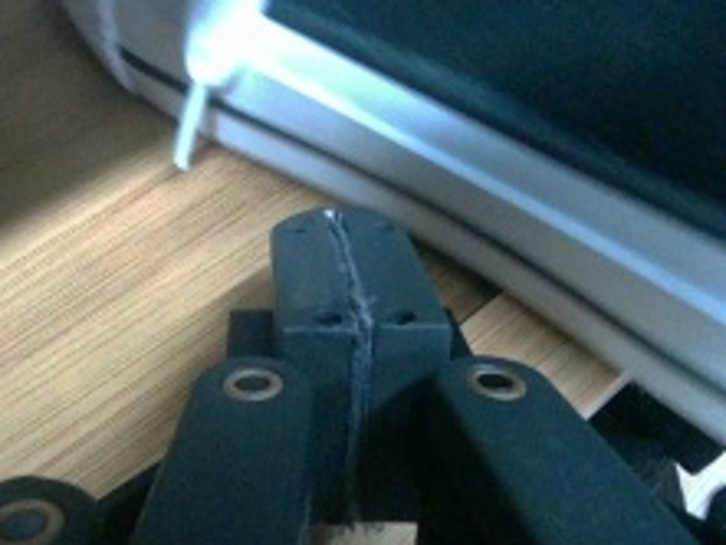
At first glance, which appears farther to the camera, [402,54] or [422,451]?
[402,54]

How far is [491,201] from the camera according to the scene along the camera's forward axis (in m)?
0.111

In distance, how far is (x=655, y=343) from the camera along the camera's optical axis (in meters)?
0.108

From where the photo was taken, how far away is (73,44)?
6.10 inches

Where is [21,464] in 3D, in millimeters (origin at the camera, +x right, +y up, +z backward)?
(-50, -29, -100)

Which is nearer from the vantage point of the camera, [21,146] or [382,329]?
[382,329]

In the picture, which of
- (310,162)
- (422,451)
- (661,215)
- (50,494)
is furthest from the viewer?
(310,162)

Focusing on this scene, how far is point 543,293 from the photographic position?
0.116 meters

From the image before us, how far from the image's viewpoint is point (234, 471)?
6.0cm

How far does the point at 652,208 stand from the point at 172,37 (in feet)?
0.270

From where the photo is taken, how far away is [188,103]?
0.128 m

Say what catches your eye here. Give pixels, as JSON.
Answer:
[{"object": "black sneaker", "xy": [622, 67]}]

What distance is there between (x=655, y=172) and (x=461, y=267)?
3.4cm

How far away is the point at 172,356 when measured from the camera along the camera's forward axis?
110 mm

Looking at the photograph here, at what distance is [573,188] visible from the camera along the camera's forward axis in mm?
106

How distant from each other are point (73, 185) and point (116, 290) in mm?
28

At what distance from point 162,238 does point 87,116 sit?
39mm

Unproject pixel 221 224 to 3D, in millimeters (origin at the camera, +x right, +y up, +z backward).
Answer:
(-25, 9, -125)
